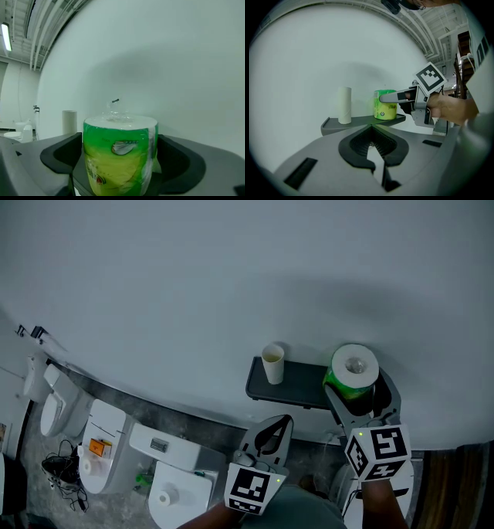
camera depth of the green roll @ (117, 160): 65 millimetres.
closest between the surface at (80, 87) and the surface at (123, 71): The surface at (123, 71).
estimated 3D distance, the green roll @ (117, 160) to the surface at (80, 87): 242 millimetres.
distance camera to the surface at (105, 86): 181 millimetres.
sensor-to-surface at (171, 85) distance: 113 millimetres.
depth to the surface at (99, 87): 190 millimetres.
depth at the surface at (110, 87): 173 millimetres.
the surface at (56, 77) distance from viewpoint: 434 millimetres.
